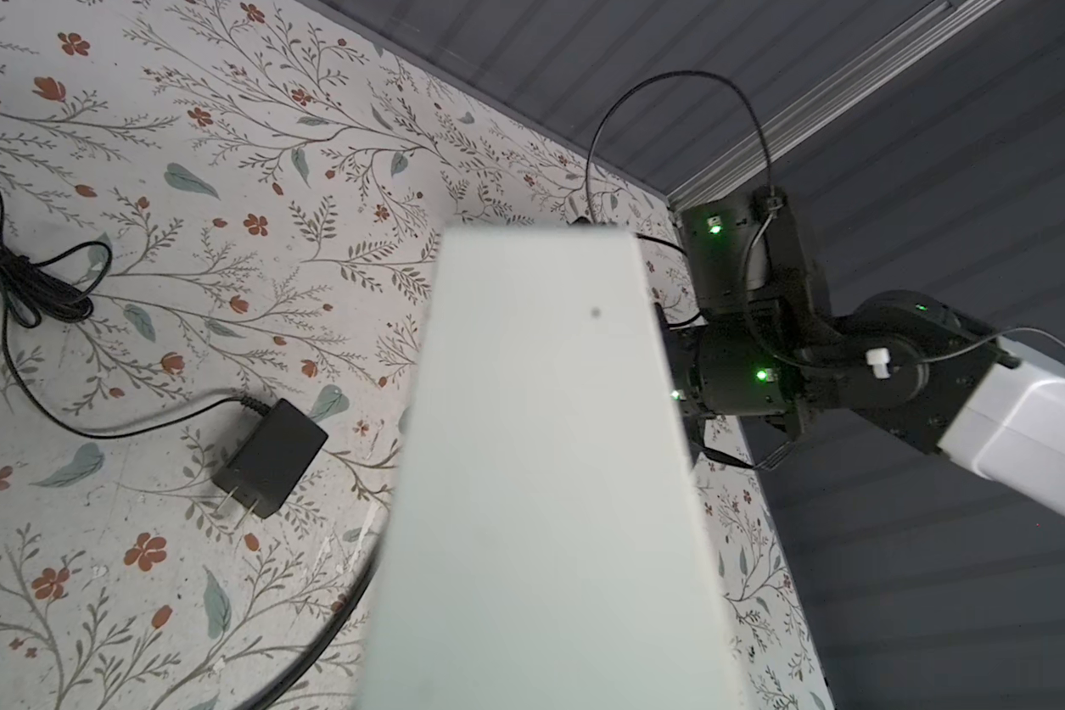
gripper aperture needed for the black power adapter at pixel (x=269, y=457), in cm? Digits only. 3.6
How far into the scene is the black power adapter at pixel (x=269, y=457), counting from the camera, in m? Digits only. 0.305
